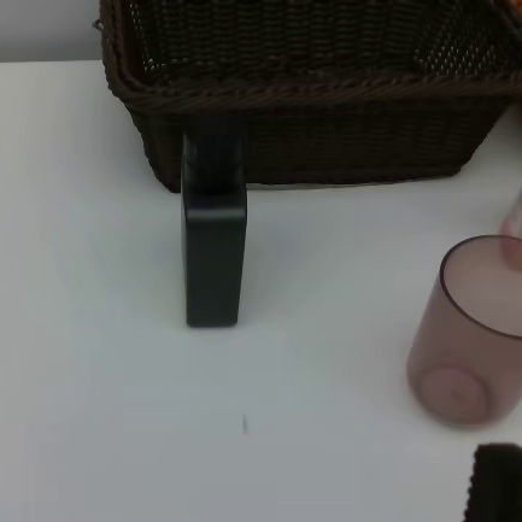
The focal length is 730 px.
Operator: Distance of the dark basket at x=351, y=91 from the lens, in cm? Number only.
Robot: 46.4
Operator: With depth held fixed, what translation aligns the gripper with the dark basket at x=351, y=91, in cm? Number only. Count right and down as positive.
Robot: (+9.0, -1.2)
